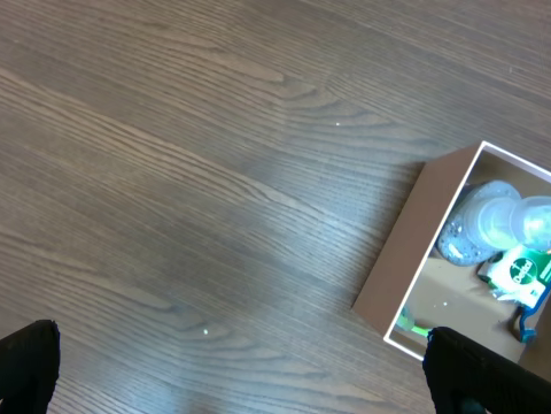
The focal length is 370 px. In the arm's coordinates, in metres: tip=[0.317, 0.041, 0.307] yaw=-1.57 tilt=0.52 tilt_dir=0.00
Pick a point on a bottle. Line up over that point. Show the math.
Bottle: at (498, 220)
Going straight down, the gripper lands at: (244, 257)
Offset right in the picture ~ 0.186 m
Offset up in the picture ~ 0.038 m
Picture right, in the arm's axes = (cos(yaw), sin(yaw)) = (cos(-1.57), sin(-1.57)) = (0.001, -1.000)
Picture up, in the arm's axes = (-sin(yaw), cos(yaw)) = (1.000, 0.001)
Move = offset right * picture right + offset up * picture up = 0.186 * (0.001, -1.000) + 0.038 * (1.000, 0.001) = (0.038, -0.186) m
Target = tip + move = (0.317, 0.041) + (0.038, -0.186) = (0.355, -0.145) m
Distance to move = sqrt(0.038**2 + (-0.186)**2) = 0.190 m
Already lined up (within 0.02 m)? 0.190 >= 0.02, so no
